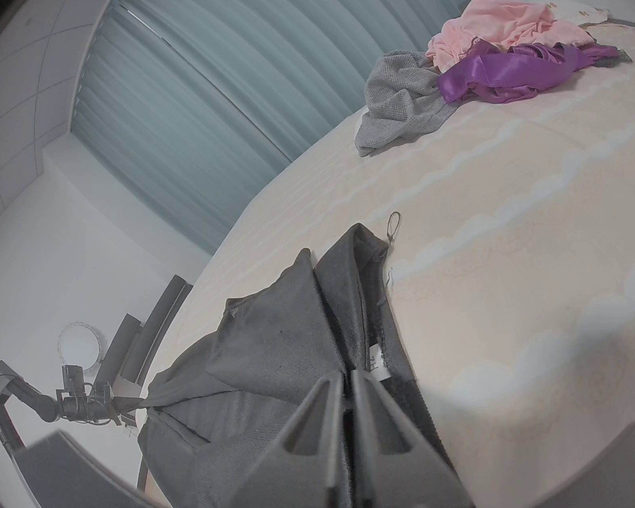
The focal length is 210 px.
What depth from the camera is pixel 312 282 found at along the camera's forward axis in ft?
0.499

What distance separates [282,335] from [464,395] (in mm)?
117

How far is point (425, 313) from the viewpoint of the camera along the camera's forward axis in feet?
0.309

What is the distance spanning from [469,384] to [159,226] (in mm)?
2871

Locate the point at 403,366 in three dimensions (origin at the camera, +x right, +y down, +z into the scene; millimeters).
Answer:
(40, 53, 84)

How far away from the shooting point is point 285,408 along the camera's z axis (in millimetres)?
111

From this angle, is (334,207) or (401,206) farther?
(334,207)

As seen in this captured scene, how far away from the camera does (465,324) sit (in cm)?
7.6

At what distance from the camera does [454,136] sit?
0.567 ft

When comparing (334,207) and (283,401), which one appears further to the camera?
(334,207)

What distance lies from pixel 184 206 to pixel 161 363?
2033 millimetres

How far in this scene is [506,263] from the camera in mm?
76

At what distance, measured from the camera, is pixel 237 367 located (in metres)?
0.155

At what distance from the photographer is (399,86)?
0.229 m

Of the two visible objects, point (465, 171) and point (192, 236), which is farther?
point (192, 236)

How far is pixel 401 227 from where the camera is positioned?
14.8 cm

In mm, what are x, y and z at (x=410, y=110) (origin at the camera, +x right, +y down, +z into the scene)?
(113, -184, 217)

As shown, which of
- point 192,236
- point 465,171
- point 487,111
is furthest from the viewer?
point 192,236

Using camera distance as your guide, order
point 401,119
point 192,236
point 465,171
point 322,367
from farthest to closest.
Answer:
point 192,236
point 401,119
point 465,171
point 322,367

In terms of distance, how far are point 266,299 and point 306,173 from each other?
18.42 inches

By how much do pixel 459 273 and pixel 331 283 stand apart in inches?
3.09

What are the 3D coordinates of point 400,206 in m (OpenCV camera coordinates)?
(0.070, -0.041, 0.165)

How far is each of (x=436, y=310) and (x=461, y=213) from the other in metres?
0.069
